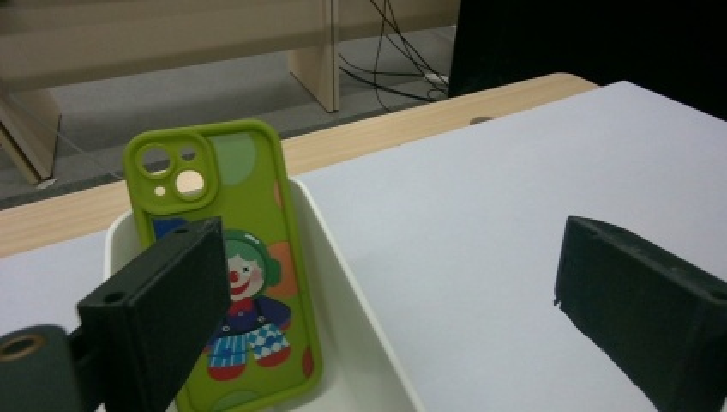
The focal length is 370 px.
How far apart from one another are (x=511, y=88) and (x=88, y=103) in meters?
2.024

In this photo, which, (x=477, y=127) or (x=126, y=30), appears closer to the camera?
(x=477, y=127)

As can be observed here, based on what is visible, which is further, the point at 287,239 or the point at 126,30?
the point at 126,30

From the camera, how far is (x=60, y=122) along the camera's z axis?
166.5 centimetres

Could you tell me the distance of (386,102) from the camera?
181.8 cm

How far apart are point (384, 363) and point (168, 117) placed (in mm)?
1884

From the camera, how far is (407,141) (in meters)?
0.456

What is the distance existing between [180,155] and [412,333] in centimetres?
17.6

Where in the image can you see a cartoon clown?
(235, 275)

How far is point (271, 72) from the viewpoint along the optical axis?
208.9 cm

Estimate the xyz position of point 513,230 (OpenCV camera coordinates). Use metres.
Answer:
(0.130, 0.021, 0.320)

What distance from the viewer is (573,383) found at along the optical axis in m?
0.225

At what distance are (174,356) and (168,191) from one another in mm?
132

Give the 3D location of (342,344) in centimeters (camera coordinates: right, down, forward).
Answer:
(-1.1, 7.5, 20.2)

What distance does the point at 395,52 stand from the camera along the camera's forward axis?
227.4cm

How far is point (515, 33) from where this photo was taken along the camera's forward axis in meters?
1.277

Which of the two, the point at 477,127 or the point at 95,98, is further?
the point at 95,98

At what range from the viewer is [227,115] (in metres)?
1.735
